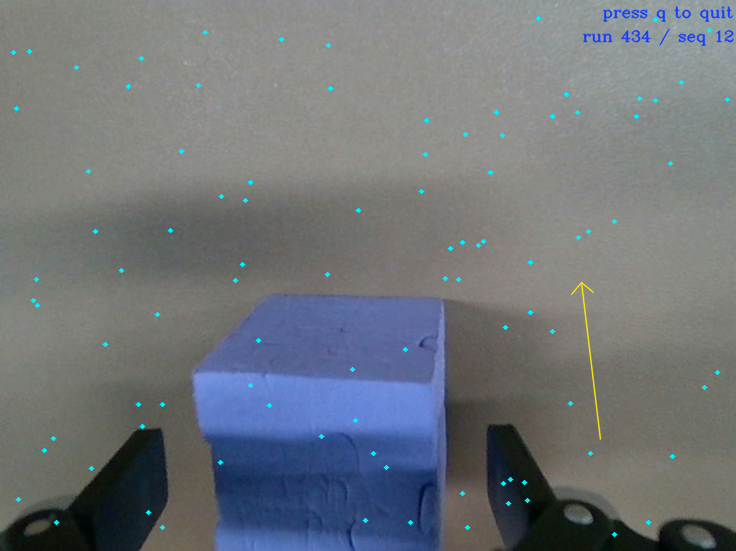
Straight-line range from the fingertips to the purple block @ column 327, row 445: 4.0 cm.
